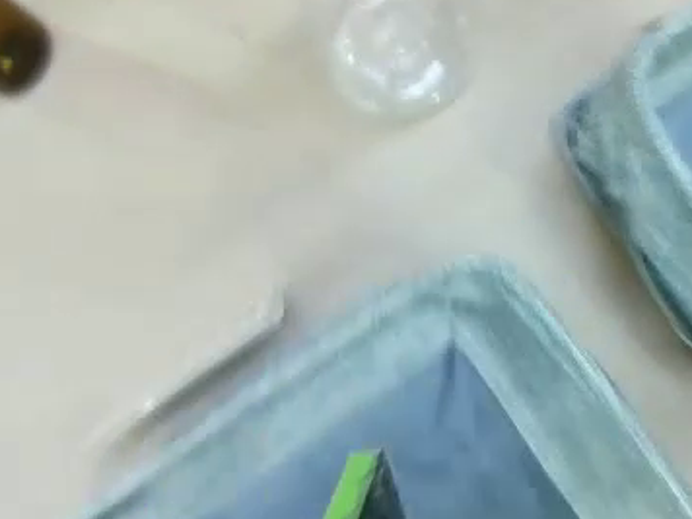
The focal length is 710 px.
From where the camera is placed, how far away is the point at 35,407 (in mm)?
381

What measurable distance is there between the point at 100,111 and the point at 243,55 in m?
0.091

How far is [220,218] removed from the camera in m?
0.376

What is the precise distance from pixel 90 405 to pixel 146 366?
0.141 ft

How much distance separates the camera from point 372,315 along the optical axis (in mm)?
286

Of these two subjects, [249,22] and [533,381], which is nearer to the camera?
[533,381]

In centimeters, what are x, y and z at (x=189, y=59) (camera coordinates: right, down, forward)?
(-9.1, -11.3, 38.6)

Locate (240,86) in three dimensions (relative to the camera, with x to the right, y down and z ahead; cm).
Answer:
(-6.0, -9.5, 38.1)

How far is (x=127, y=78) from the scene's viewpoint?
39.1 centimetres

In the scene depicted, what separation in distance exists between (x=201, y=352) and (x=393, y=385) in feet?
0.344

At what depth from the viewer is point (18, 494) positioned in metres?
0.379

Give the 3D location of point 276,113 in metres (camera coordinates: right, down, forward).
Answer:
(-0.039, -0.079, 0.376)

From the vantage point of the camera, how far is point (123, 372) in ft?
1.234

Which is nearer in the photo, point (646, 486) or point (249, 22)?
point (646, 486)

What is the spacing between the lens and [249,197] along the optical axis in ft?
1.229

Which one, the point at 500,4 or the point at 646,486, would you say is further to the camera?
the point at 500,4

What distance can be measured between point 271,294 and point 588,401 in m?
0.170

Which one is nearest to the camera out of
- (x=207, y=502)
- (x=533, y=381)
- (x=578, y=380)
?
(x=578, y=380)

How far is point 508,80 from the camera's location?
0.362 m

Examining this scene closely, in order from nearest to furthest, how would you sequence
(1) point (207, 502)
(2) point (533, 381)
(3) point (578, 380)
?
(3) point (578, 380) < (2) point (533, 381) < (1) point (207, 502)

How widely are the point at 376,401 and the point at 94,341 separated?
162 mm

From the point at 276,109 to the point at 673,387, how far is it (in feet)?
0.851

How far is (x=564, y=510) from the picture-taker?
335 mm
